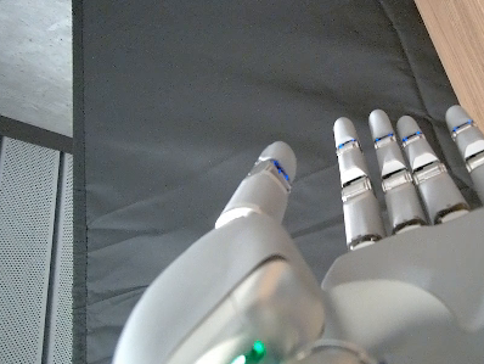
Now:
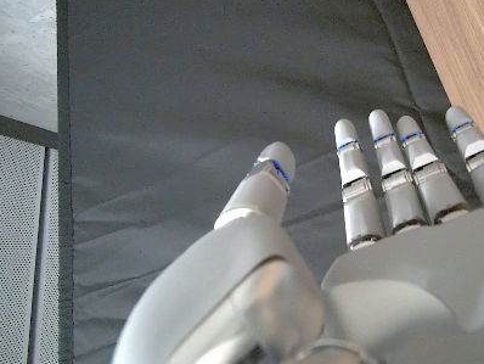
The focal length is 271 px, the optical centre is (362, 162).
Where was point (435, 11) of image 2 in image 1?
[450, 21]
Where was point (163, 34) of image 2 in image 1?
[175, 43]
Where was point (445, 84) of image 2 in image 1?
[459, 95]
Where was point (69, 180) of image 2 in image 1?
[83, 188]
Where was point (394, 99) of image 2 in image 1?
[406, 108]
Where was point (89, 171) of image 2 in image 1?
[102, 178]
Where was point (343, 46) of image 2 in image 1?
[354, 55]
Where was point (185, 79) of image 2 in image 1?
[196, 88]
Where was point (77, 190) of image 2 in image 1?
[90, 198]
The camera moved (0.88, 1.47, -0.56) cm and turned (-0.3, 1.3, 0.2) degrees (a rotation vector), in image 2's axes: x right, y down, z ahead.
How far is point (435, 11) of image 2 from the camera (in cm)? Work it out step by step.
In image 1: (450, 21)
Lens distortion: small, but non-square pixels can throw off triangulation
Depth ≈ 38.4 cm
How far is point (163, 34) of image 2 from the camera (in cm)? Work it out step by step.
In image 1: (175, 43)
Lens distortion: small, but non-square pixels can throw off triangulation
Depth ≈ 61.6 cm
